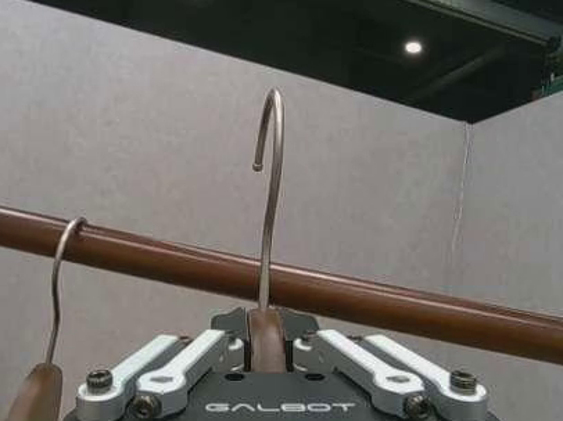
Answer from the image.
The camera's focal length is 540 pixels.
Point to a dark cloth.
dark cloth not visible

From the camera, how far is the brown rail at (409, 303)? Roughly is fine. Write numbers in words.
twenty-eight centimetres

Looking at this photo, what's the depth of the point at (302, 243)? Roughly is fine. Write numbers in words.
one hundred fifty-two centimetres

